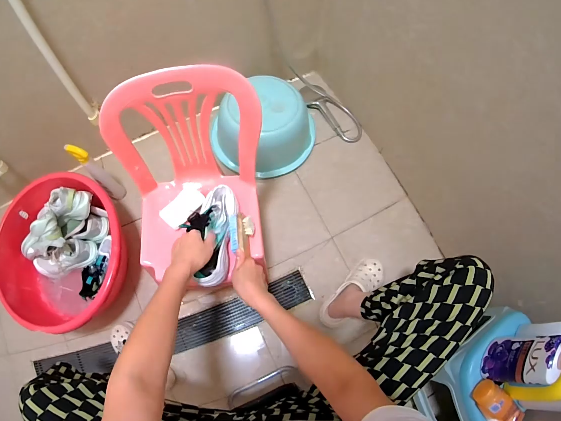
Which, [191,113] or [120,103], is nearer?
[120,103]

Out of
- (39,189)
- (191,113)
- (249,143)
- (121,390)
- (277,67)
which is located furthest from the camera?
(277,67)

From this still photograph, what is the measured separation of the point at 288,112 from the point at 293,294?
1.819ft

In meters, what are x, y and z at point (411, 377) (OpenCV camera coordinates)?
(0.235, 0.290, 0.447)

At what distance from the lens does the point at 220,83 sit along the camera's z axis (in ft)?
1.619

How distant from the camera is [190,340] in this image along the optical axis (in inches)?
33.25

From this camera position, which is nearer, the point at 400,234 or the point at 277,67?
the point at 400,234

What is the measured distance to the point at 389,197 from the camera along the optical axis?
102.7 centimetres

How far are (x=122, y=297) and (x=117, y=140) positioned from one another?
56.6cm

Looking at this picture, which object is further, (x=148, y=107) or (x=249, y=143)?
(x=249, y=143)

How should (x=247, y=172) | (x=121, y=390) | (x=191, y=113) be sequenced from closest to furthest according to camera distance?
(x=121, y=390) < (x=191, y=113) < (x=247, y=172)

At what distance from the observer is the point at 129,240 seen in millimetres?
919

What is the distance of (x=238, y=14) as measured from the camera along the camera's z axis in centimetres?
80.3

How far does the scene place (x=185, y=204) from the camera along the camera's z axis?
69.4cm

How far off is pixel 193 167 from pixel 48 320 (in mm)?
772

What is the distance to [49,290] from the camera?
32.65 inches

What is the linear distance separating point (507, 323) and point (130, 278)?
1080mm

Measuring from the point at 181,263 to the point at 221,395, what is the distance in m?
0.517

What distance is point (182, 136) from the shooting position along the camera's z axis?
60.8cm

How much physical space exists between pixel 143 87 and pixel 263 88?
0.527 m

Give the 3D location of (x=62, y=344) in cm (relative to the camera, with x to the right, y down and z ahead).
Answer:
(-70.7, 47.9, 78.3)

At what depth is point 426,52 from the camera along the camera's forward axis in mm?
634

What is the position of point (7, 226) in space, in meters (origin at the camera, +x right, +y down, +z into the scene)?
(-0.955, 0.083, 0.777)
